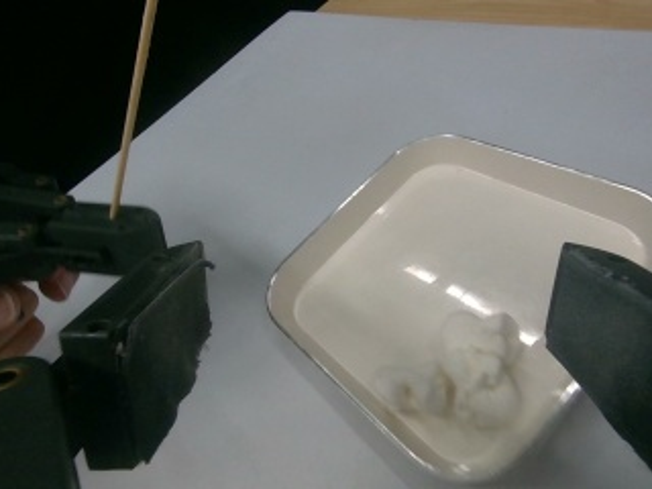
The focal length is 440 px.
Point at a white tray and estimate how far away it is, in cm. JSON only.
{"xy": [437, 245], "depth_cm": 23.8}
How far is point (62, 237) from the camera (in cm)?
16.3
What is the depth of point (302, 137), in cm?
35.5
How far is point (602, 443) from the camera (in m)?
0.158
